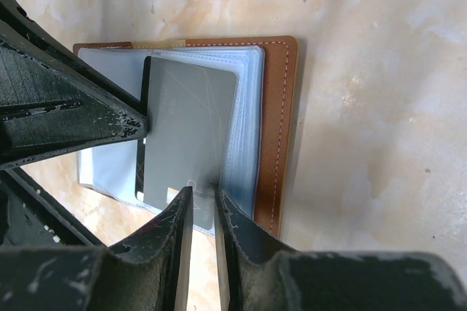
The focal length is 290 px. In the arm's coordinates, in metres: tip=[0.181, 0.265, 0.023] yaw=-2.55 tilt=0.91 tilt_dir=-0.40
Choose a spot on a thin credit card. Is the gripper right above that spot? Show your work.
Thin credit card: pixel (189, 90)
Spot straight below the gripper: (207, 191)
Gap right in the image ≈ -0.009 m
Gap up in the image ≈ 0.052 m
Image right, in the arm's axes = (cos(yaw), sin(yaw)) = (cos(-2.55), sin(-2.55)) = (-0.830, -0.558)
Image up, in the arm's axes = (-sin(yaw), cos(yaw)) = (0.558, -0.830)
Move = gap right × image right + gap up × image up = -0.009 × (-0.830, -0.558) + 0.052 × (0.558, -0.830) = (0.036, -0.038) m
New position = tip + move = (0.181, 0.265) + (0.036, -0.038) = (0.217, 0.227) m
Length of the move = √(0.036² + (-0.038)²) = 0.052 m
Lined up (within 0.02 m)? 0.052 ≥ 0.02, so no
